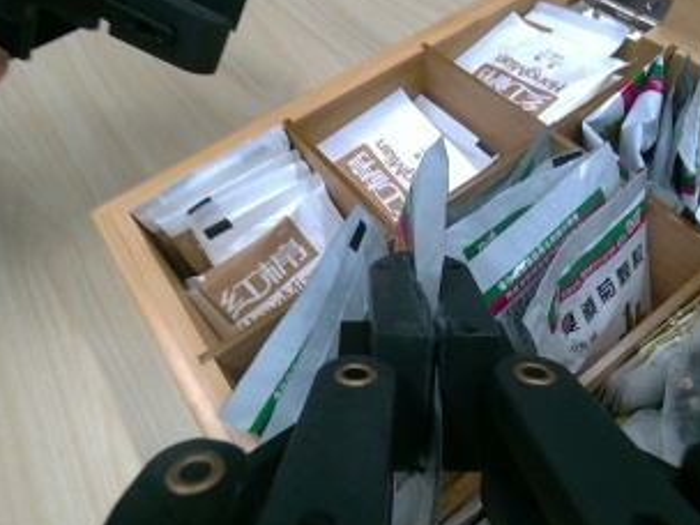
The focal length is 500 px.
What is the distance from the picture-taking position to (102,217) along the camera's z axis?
0.601ft

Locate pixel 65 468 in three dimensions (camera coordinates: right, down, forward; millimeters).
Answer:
(-117, 85, 211)

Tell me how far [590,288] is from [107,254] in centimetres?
23.7

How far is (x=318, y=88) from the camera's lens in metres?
0.205

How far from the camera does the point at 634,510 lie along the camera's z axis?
45mm

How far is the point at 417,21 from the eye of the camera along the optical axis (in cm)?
34.9

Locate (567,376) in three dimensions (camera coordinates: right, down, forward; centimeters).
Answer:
(3.0, 1.6, 6.8)

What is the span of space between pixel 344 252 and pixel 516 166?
0.065m

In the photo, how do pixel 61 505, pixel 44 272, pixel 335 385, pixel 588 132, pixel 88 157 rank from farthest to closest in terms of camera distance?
pixel 88 157, pixel 44 272, pixel 61 505, pixel 588 132, pixel 335 385

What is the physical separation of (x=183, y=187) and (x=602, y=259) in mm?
142

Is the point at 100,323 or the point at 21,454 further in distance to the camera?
the point at 100,323

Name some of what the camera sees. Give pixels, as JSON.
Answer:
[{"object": "thin silver sachet", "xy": [429, 203]}]

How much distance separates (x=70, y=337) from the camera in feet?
0.805

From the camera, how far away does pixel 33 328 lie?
0.251m

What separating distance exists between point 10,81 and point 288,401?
384mm

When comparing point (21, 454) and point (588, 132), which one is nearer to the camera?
point (588, 132)

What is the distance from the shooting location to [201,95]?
33.5cm

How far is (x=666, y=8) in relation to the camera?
0.649 ft
